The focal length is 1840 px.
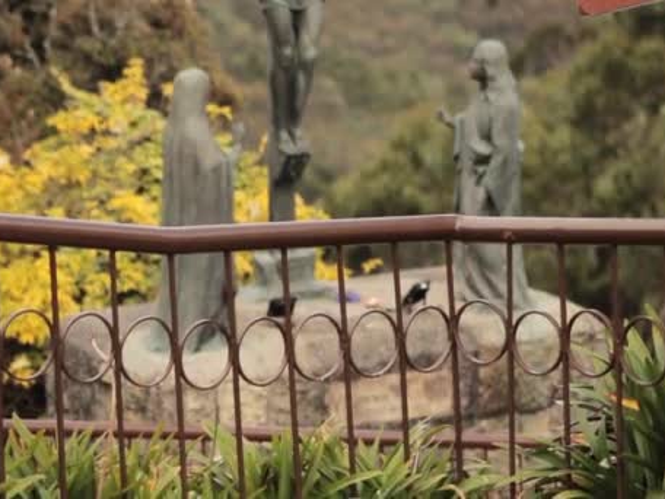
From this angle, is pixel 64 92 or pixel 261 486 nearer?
pixel 261 486

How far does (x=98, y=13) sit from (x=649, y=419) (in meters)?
11.9

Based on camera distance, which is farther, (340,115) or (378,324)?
(340,115)

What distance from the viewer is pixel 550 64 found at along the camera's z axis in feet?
85.3

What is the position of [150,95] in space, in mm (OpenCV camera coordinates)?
(-1592, -1349, 16109)

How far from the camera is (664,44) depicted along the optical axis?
63.5 feet

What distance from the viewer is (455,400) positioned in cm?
511

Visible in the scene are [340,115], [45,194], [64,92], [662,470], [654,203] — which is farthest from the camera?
[340,115]

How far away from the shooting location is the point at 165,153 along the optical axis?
35.3 ft

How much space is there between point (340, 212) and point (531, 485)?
15.9 meters

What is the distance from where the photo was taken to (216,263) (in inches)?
429

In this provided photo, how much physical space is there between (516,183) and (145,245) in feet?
24.8

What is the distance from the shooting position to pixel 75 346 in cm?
1136

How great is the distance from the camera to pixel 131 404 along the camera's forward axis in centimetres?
1098

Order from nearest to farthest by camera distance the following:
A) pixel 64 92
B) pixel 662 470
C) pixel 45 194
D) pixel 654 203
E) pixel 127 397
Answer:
pixel 662 470 < pixel 127 397 < pixel 45 194 < pixel 64 92 < pixel 654 203

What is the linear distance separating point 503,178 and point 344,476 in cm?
714

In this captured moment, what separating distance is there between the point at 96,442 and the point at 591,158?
14.9 metres

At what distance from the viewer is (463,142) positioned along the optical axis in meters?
12.4

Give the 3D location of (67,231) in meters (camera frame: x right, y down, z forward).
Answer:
(-0.72, -0.05, 4.99)

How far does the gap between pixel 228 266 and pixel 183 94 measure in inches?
227

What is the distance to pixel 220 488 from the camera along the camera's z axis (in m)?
5.42

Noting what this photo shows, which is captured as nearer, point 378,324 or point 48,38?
point 378,324

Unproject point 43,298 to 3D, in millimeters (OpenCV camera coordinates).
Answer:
(-1893, 320, 12005)
